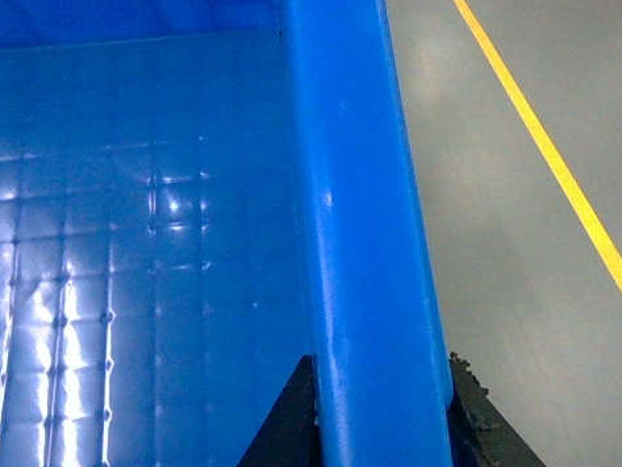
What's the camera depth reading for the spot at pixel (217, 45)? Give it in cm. It's roughly 27.4 centimeters from the lens.
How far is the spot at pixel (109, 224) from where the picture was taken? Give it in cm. The spot at pixel (109, 224) sits about 24.8 centimeters away.
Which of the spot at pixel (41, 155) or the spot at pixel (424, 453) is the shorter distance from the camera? The spot at pixel (424, 453), I think.
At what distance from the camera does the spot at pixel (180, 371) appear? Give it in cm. Depth: 22.3 centimeters.
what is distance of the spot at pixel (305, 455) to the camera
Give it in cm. Its depth is about 6.7 centimeters.
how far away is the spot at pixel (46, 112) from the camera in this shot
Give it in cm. It's roughly 26.7 centimeters from the lens.
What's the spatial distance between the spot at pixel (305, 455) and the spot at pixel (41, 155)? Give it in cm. roughly 24.3 centimeters
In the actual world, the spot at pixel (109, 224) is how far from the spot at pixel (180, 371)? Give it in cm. Roughly 7.8 centimeters in a straight line.
